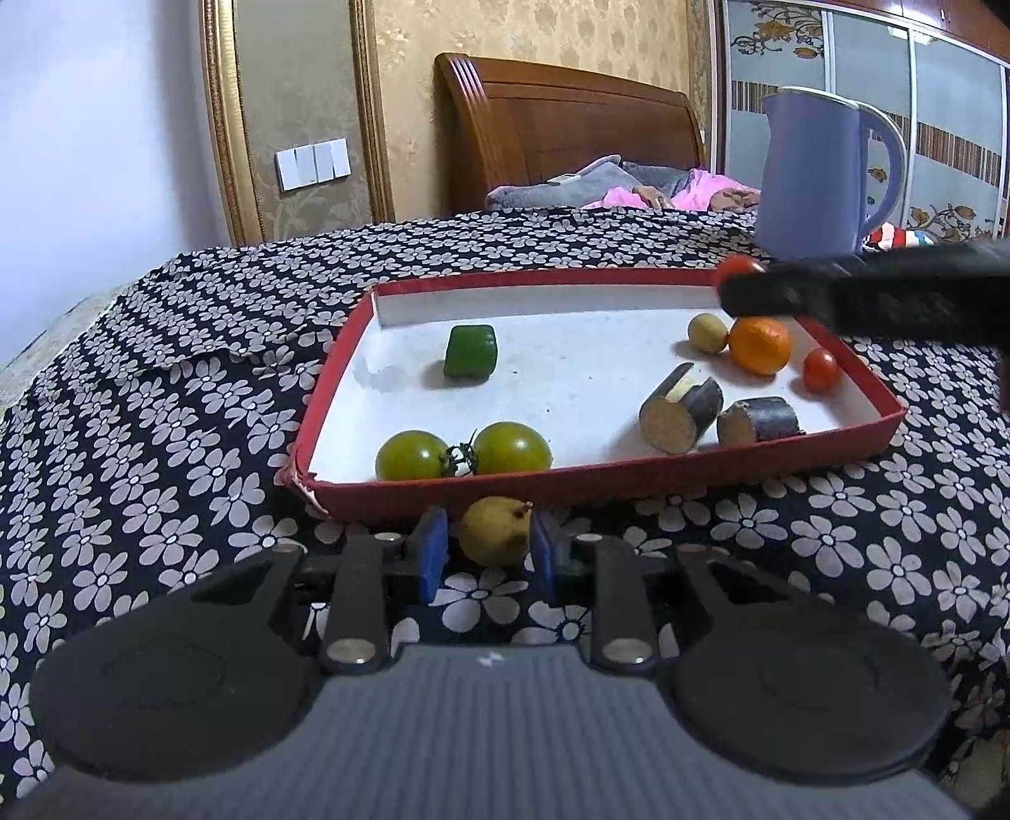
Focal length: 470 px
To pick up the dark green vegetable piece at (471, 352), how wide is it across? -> 3.0 cm
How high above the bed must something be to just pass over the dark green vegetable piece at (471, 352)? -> 3.0 cm
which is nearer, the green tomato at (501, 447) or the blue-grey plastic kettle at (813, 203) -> The green tomato
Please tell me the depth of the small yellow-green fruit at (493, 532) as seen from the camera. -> 16.3 cm
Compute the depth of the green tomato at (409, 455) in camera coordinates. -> 19.2 cm
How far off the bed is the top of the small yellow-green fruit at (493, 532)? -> 2.6 cm
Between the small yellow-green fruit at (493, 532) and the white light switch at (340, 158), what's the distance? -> 101.2 cm
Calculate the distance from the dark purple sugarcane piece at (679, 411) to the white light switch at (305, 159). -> 95.8 cm
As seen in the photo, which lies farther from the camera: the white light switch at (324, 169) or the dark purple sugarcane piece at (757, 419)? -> The white light switch
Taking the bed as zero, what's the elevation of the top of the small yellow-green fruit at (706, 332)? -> 2.6 cm
